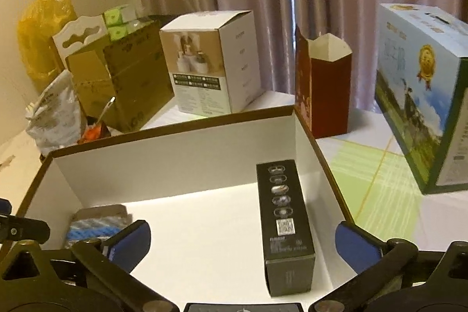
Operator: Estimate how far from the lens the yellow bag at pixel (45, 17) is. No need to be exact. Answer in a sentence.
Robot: From the lens, the yellow bag at pixel (45, 17) is about 1079 mm away.
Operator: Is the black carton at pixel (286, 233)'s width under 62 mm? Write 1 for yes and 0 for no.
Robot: 1
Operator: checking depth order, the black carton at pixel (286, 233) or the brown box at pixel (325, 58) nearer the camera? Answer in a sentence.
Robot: Between the black carton at pixel (286, 233) and the brown box at pixel (325, 58), the one more in the foreground is the black carton.
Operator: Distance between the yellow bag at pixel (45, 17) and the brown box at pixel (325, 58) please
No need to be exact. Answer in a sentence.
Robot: The distance from the yellow bag at pixel (45, 17) to the brown box at pixel (325, 58) is 1389 mm.
